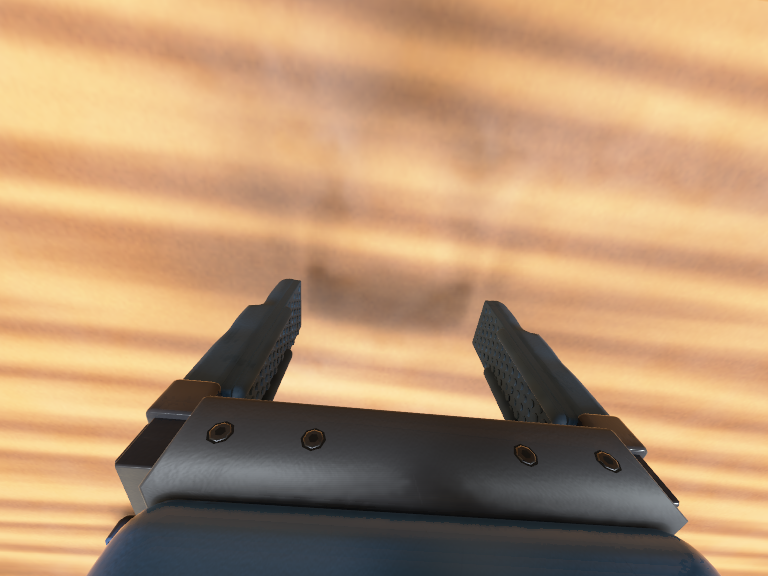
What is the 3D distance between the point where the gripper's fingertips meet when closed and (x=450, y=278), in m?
0.04

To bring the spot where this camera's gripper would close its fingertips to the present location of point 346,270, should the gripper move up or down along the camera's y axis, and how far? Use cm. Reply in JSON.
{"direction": "up", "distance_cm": 2.4}

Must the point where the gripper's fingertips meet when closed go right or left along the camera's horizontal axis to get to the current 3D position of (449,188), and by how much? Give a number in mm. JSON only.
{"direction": "right", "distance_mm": 30}

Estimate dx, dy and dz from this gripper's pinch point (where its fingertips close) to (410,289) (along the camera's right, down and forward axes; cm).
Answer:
(1.2, -1.3, 2.1)

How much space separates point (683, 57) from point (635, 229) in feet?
0.26

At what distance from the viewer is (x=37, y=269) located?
16.4cm

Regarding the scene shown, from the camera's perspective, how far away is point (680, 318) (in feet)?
0.61

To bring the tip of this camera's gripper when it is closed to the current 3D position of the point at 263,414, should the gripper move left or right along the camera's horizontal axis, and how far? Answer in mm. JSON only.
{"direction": "left", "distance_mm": 29}

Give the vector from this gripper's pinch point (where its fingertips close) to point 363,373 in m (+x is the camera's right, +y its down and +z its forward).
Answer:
(-0.018, 0.047, 0.048)

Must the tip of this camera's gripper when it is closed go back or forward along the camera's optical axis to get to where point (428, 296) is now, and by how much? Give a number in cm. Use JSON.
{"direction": "forward", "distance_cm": 2.3}

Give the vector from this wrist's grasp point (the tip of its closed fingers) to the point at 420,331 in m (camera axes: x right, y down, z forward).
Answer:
(0.020, 0.015, 0.034)

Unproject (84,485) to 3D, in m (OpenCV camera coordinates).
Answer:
(-0.263, 0.173, 0.250)

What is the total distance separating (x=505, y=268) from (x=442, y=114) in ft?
0.29

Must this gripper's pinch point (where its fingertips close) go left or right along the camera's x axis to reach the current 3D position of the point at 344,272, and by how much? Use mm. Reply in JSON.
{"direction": "left", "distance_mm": 27}

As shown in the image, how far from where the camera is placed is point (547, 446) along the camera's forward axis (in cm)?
6.1

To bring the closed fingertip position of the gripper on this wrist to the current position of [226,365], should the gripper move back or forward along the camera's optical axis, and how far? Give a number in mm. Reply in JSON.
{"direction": "back", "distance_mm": 70}

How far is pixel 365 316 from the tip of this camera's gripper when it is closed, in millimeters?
33

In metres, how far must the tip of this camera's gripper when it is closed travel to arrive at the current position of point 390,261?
0.03

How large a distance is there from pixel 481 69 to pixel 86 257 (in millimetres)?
230

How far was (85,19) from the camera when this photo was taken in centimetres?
11.8
